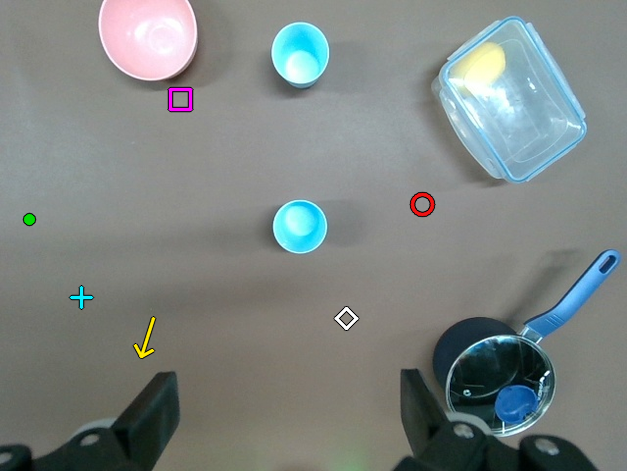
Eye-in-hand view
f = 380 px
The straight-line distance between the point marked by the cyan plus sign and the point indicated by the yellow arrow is 6 inches.
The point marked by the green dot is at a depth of 24 inches.
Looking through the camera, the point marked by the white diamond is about 26 inches away.
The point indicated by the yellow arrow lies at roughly 26 inches from the camera.
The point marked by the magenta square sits 23 inches from the camera.
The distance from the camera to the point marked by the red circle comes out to 25 inches.
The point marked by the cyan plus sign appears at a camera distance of 25 inches.
